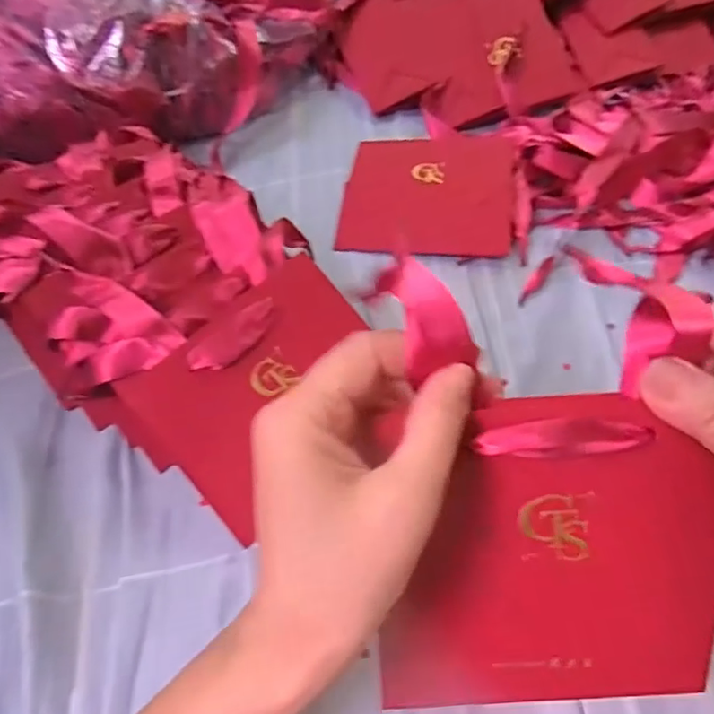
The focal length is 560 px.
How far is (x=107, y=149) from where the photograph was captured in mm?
432

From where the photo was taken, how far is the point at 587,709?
0.267 meters

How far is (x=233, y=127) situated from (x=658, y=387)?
47.9cm

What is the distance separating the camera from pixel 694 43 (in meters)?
0.590

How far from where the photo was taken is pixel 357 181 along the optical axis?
497mm

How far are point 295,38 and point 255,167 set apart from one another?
175mm

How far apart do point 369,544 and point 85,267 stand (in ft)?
0.872

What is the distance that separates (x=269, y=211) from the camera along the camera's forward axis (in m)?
0.491

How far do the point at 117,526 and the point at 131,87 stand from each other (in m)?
0.364

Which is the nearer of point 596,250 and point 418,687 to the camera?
point 418,687

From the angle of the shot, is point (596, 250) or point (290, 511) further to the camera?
point (596, 250)

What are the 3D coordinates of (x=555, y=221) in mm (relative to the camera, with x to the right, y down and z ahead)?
(163, -111, 474)

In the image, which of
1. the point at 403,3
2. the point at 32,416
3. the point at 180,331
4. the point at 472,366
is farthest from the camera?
the point at 403,3

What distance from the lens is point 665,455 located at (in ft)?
0.682

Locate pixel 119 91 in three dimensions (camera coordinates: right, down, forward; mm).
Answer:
(-201, -224, 478)

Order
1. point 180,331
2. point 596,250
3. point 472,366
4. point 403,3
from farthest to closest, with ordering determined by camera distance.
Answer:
point 403,3 > point 596,250 > point 180,331 > point 472,366

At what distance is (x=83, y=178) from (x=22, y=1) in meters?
0.224

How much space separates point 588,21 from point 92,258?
561 mm

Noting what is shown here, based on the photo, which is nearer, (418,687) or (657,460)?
(657,460)

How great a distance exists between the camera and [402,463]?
173 millimetres

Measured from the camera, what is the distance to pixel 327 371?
18.3 centimetres

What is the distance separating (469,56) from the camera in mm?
574

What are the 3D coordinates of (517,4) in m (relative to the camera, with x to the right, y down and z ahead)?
(0.157, -0.347, 0.578)
